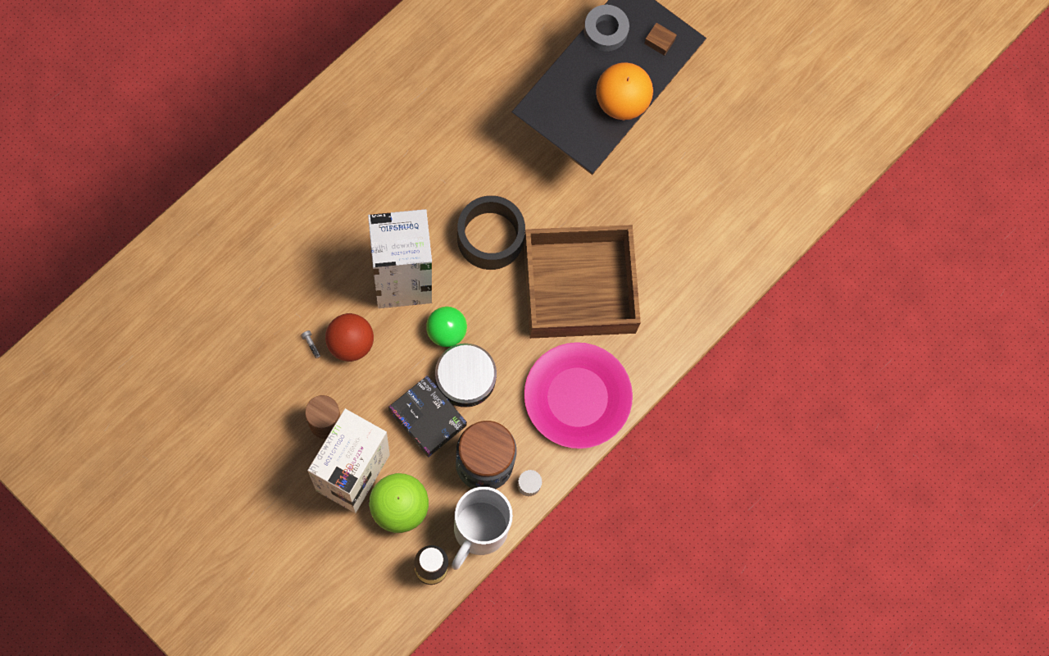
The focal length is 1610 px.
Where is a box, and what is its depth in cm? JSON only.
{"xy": [427, 416], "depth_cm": 220.1}
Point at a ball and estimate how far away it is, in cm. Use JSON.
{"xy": [447, 326], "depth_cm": 220.8}
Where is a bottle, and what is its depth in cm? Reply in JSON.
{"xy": [431, 565], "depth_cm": 208.2}
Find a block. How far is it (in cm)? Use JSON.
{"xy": [660, 38], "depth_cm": 222.9}
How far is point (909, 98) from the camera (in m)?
2.398
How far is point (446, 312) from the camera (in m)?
2.216
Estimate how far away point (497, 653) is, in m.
3.037
